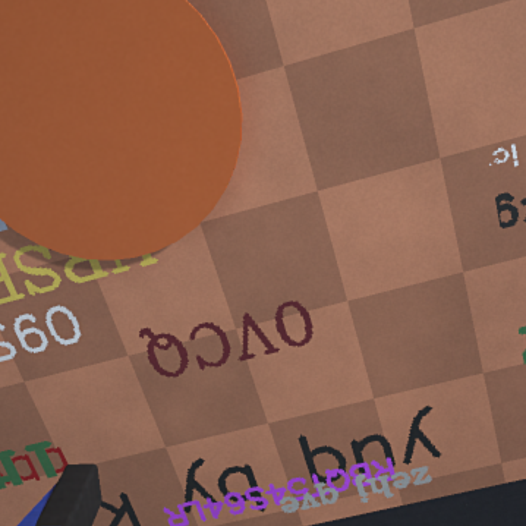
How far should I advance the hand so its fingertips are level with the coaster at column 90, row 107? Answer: approx. 7.5 cm
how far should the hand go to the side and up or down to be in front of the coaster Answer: left: 6.6 cm / up: 6.4 cm
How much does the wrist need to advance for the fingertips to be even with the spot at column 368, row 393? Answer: approx. 7.6 cm
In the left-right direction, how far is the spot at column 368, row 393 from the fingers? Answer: right: 1.9 cm
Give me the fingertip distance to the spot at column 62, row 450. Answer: approx. 13.3 cm
